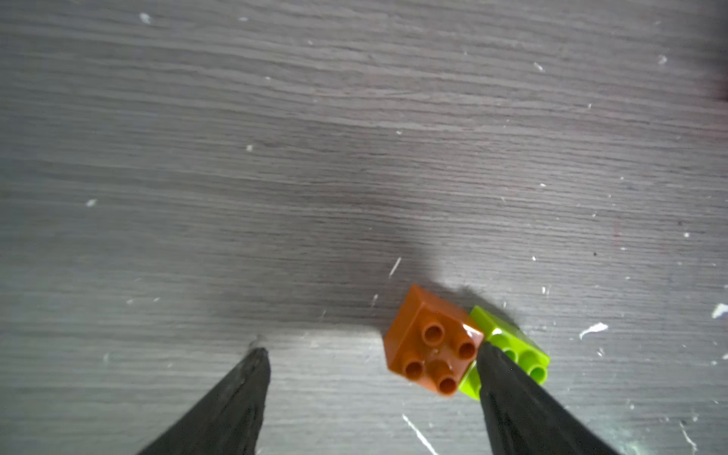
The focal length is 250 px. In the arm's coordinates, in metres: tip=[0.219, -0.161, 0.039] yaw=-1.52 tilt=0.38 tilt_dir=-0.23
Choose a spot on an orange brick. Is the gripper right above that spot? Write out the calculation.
Orange brick: at (430, 340)
Where the gripper would land: (364, 327)
Offset right in the image ≈ 0.024 m
Offset up in the image ≈ 0.005 m (measured parallel to the ground, though from here the point appears below the landing spot)
Image right, in the arm's axes = (cos(yaw), sin(yaw)) = (cos(-1.52), sin(-1.52)) = (0.051, -0.999)
Image up, in the arm's axes = (-sin(yaw), cos(yaw)) = (0.999, 0.051)
Move = offset right × image right + offset up × image up = 0.024 × (0.051, -0.999) + 0.005 × (0.999, 0.051) = (0.006, -0.024) m
Goal = tip + move = (0.219, -0.161) + (0.006, -0.024) = (0.225, -0.185) m
Distance to move = √(0.006² + (-0.024)²) = 0.025 m
Lined up (within 0.02 m)? 0.025 ≥ 0.02, so no
